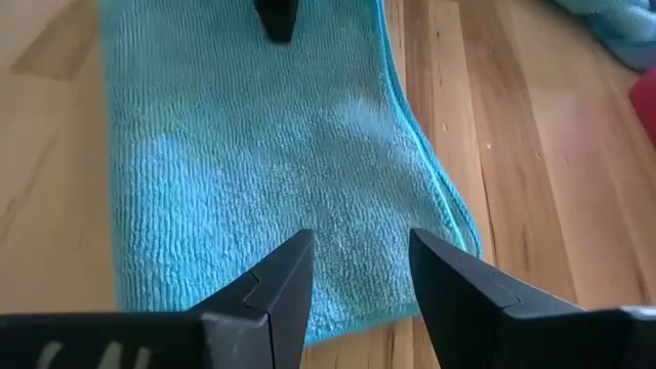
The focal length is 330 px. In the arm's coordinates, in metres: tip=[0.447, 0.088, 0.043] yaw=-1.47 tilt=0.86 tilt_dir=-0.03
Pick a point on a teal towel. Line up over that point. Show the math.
Teal towel: at (270, 145)
Going straight down, the gripper lands at: (341, 274)
Gap right in the picture ~ -0.037 m
Gap up in the picture ~ 0.064 m
Picture right, in the arm's axes = (cos(yaw), sin(yaw)) = (cos(-1.47), sin(-1.47)) = (0.101, -0.995)
Picture up, in the arm's axes = (-sin(yaw), cos(yaw)) = (0.995, 0.101)
Move = gap right * picture right + gap up * picture up = -0.037 * (0.101, -0.995) + 0.064 * (0.995, 0.101) = (0.060, 0.043) m
New position = tip + move = (0.447, 0.088) + (0.060, 0.043) = (0.507, 0.131) m
Length of the move = sqrt(0.060**2 + 0.043**2) = 0.074 m
Lined up before the move (within 0.02 m)? 0.074 >= 0.02, so no
